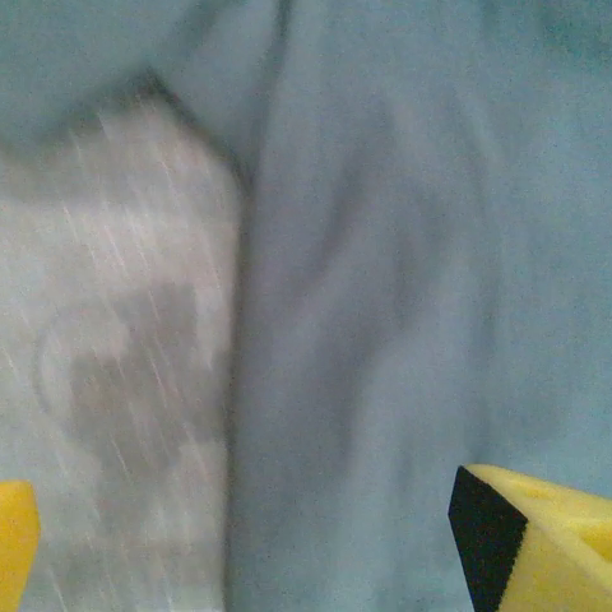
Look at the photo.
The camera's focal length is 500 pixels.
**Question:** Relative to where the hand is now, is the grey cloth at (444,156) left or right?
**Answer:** right

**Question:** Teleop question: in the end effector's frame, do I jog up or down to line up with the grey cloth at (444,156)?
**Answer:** up

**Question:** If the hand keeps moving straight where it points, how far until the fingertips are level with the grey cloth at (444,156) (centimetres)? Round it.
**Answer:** about 16 cm

